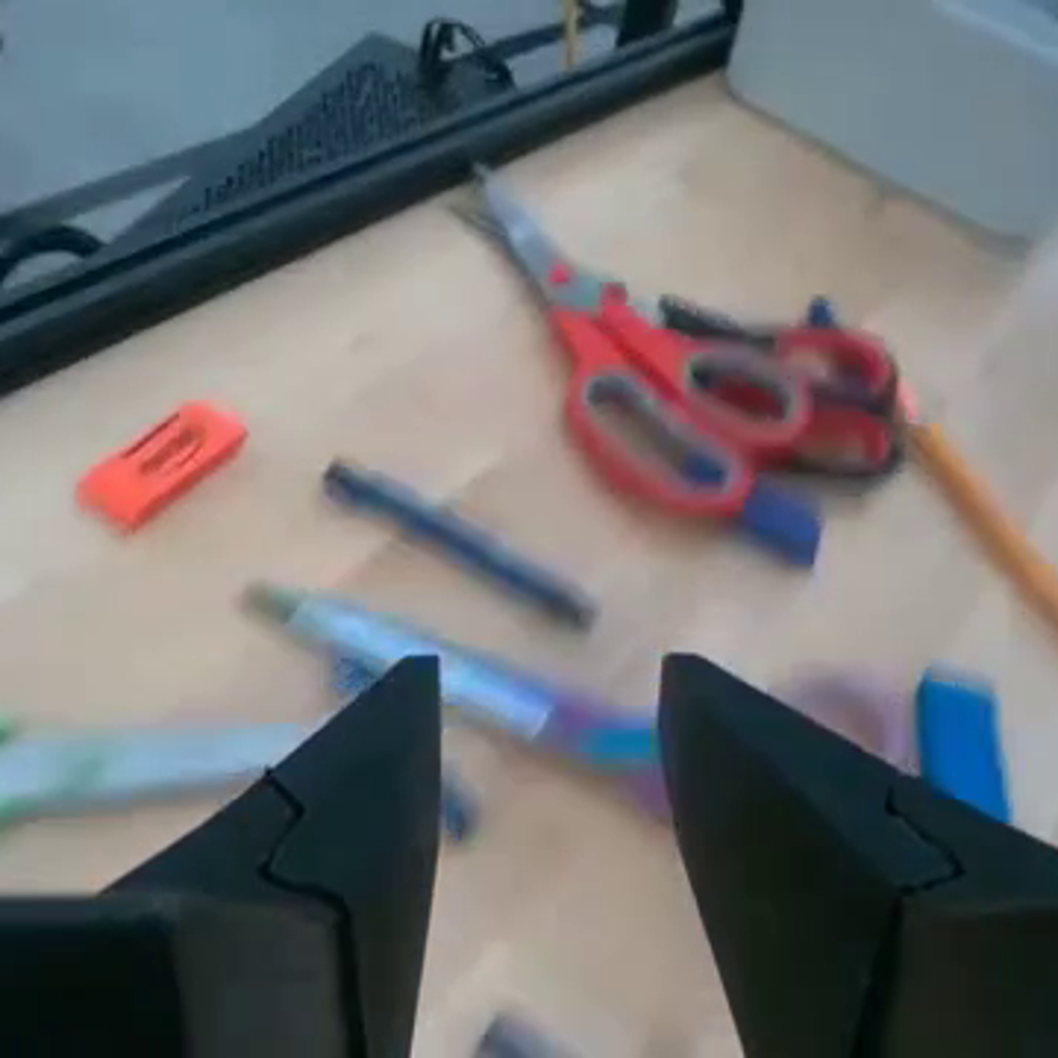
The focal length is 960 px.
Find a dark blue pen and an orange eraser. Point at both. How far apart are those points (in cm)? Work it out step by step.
Dark blue pen: pixel (462, 545), depth ≈ 27.6 cm
Orange eraser: pixel (160, 465), depth ≈ 27.1 cm
Gap across the image ≈ 8.9 cm
Depth gap = 27.6 - 27.1 = 0.5 cm
Total distance = √(gap across the image² + depth gap²) = √(8.9² + 0.5²) = 8.9 cm
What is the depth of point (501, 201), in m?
0.384
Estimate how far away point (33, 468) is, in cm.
26.9
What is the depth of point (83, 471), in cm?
27.2
